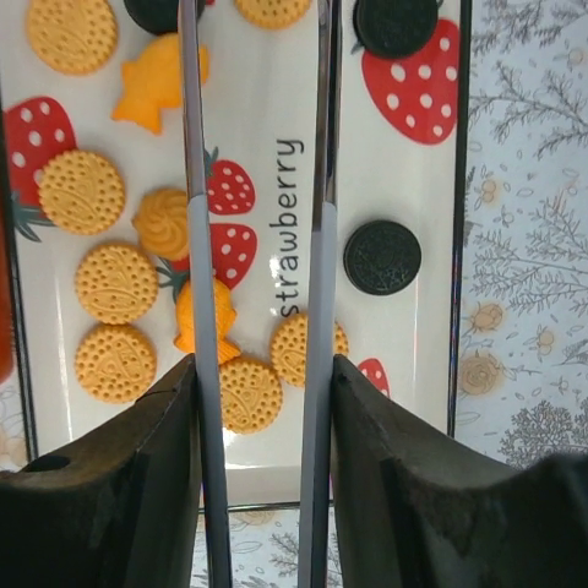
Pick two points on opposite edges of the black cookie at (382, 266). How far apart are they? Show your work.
Physical size ≈ 4.4 cm
Edge pixels: (382, 221), (382, 294)
Size in the image = 294 - 221 = 73 px
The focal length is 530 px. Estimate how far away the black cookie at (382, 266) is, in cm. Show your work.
Distance = focal length × physical size / size in the image = 530 × 4.4 / 73 = 31.9 cm
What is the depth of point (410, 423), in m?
0.095
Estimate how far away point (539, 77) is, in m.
0.320
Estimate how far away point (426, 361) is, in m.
0.344
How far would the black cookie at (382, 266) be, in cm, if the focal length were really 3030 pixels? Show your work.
Distance = focal length × physical size / size in the image = 3030 × 4.4 / 73 = 182.6 cm
